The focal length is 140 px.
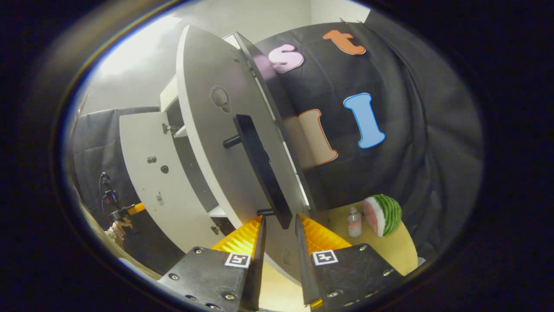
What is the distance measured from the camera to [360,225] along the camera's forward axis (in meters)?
0.460

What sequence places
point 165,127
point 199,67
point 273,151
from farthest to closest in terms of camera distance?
1. point 165,127
2. point 273,151
3. point 199,67

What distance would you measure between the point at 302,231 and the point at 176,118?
0.742 m

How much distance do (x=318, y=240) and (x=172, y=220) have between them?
1.807ft

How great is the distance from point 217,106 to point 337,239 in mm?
186

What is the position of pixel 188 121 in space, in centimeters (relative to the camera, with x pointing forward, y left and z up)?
(10.1, 8.4, 3.8)

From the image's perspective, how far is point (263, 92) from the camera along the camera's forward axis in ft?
0.981

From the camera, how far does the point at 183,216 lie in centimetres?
40.8

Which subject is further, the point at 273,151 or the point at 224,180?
the point at 273,151

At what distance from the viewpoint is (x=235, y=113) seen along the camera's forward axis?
170mm

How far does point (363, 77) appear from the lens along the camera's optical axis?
431 millimetres

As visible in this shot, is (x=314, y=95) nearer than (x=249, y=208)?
No

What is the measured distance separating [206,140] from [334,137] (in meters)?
0.536

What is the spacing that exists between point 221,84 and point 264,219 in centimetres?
20.0

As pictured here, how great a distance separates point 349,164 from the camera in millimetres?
571

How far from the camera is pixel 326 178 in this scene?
2.044ft

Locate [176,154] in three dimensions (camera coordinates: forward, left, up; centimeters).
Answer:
(48.8, 46.3, 2.3)

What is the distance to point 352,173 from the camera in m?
0.579

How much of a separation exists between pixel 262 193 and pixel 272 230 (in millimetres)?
55

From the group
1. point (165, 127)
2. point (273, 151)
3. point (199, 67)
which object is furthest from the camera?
point (165, 127)

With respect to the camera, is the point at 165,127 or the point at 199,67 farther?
the point at 165,127

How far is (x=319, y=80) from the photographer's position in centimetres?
49.5

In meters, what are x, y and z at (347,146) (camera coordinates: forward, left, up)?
(0.549, -0.285, 0.058)
